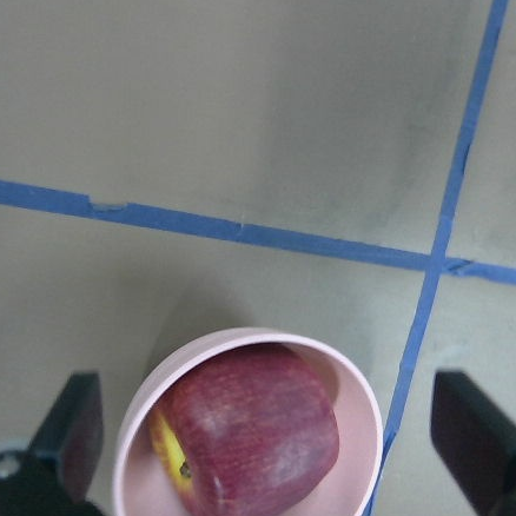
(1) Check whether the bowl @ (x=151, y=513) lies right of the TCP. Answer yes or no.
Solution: no
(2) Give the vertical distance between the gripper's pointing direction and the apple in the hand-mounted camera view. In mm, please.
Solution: down: 41 mm
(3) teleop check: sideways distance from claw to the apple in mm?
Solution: left: 6 mm
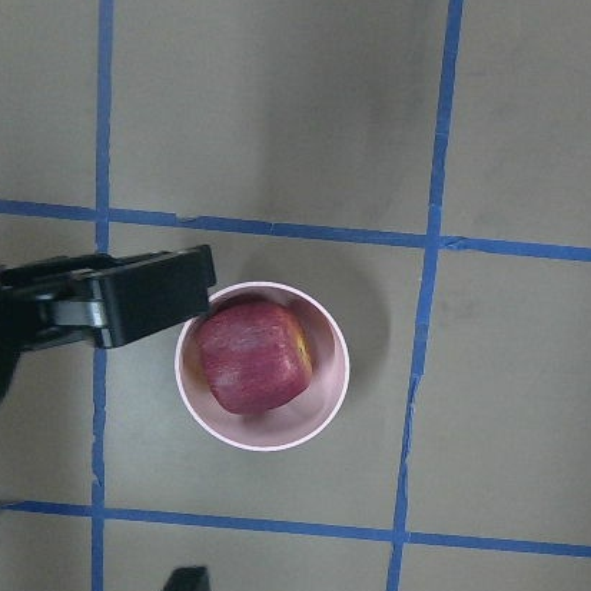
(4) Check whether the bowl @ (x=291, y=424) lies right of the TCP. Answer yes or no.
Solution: no
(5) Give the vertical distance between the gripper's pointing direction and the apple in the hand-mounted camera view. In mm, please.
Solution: up: 14 mm
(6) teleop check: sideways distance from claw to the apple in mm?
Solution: left: 83 mm
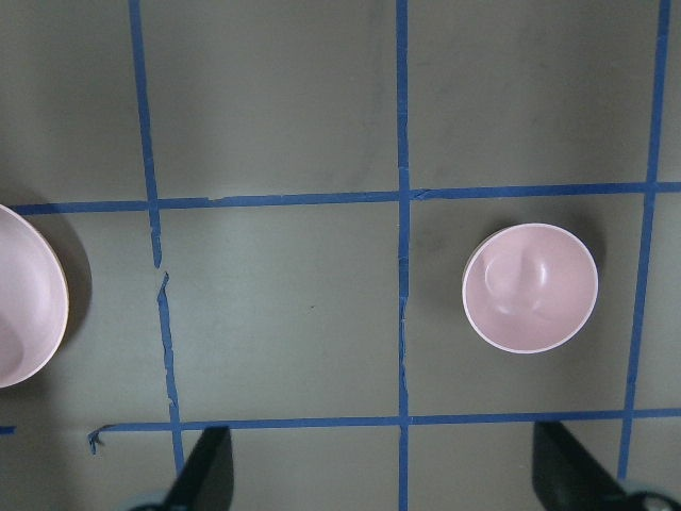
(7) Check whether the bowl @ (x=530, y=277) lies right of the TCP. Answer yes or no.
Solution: yes
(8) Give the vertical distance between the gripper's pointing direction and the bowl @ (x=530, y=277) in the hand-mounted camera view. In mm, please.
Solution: up: 3 mm
